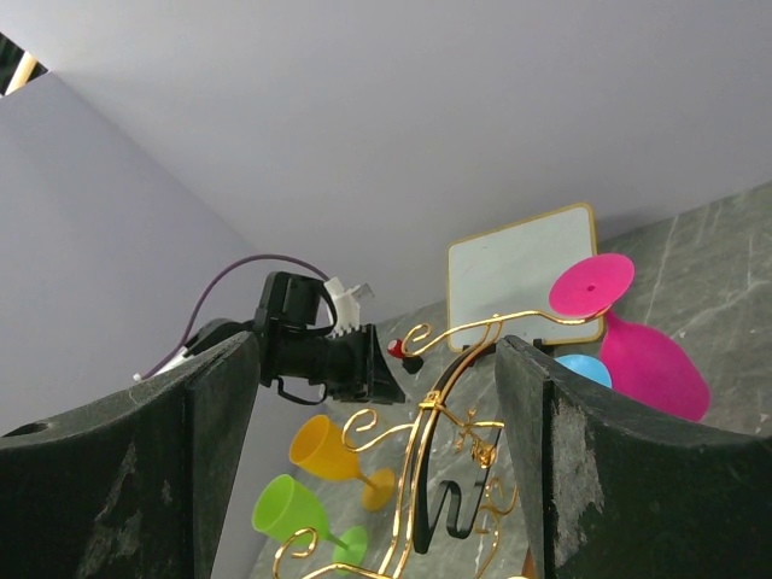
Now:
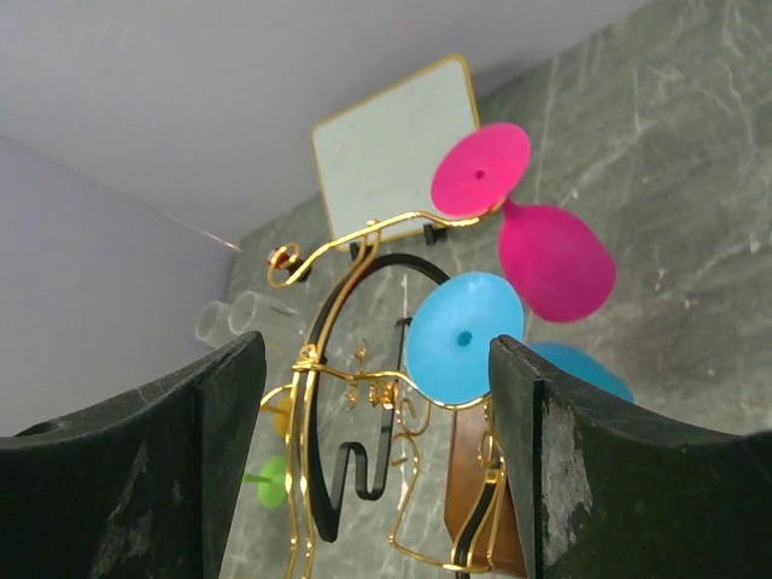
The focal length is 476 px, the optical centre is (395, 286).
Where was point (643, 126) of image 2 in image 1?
[755, 283]
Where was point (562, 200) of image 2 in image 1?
[669, 338]
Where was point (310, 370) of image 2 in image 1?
[433, 409]
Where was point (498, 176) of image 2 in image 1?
[606, 290]
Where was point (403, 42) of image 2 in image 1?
[540, 188]
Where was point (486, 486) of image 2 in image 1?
hidden
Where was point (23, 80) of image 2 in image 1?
[247, 179]
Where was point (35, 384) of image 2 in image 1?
hidden
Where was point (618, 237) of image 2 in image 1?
[721, 377]
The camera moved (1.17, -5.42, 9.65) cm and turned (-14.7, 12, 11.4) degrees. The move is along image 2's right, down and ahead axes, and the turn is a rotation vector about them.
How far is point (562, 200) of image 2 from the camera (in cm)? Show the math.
Match in image 1: (669, 338)
Lens distortion: small
With the camera's turn undone = (669, 338) rotated by (14.7, -12, -11.4) degrees = (545, 174)
Parallax in y = 174 - 200 = -26 px
Pixels from centre = 174 - 286 = -112 px
Depth = (focal length * move down - pixels from centre * move ahead) / parallax = (476 * (-5.42) - (-112) * 9.65) / (-26) = (-2579.92 - (-1080.8)) / (-26) = -1499.12 / (-26) = 57.7 cm
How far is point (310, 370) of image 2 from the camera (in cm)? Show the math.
Match in image 1: (433, 409)
Lens distortion: small
With the camera's turn undone = (433, 409) rotated by (14.7, -12, -11.4) degrees = (344, 285)
Parallax in y = 285 - 370 = -85 px
Pixels from centre = 285 - 286 = -1 px
Depth = (focal length * move down - pixels from centre * move ahead) / parallax = (476 * (-5.42) - (-1) * 9.65) / (-85) = (-2579.92 - (-9.65)) / (-85) = -2570.27 / (-85) = 30.2 cm
